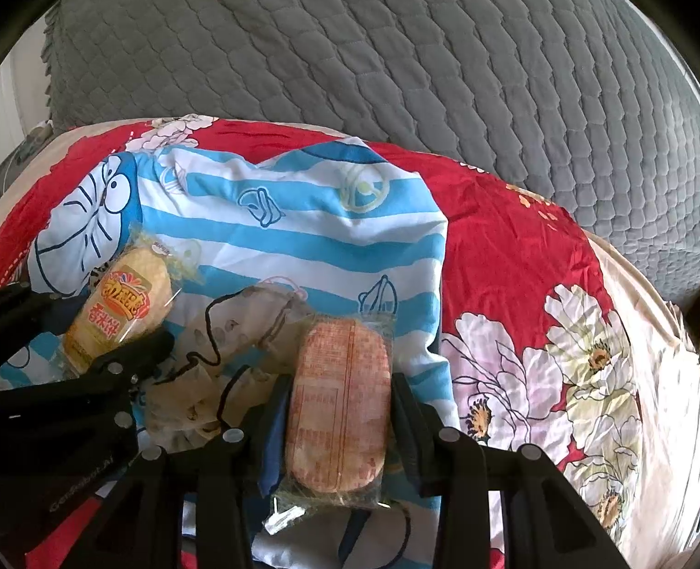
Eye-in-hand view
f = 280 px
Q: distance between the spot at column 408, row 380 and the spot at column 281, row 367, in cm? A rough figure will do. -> 6 cm.
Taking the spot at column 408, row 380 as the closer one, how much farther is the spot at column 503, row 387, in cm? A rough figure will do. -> 4 cm.
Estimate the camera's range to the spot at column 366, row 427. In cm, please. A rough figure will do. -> 9 cm.
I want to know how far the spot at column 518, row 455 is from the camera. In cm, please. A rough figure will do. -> 6 cm.
